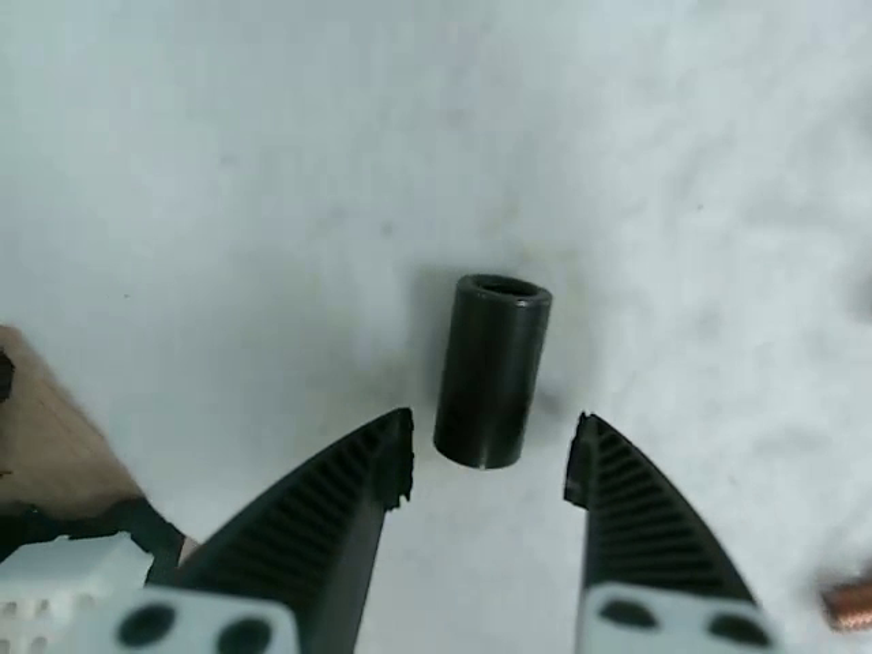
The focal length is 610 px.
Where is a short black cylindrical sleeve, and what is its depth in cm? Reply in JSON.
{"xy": [493, 360], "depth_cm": 10.8}
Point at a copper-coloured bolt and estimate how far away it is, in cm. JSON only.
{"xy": [846, 602], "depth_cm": 12.6}
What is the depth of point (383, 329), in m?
0.122
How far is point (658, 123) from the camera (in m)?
0.107
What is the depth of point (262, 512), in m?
0.094
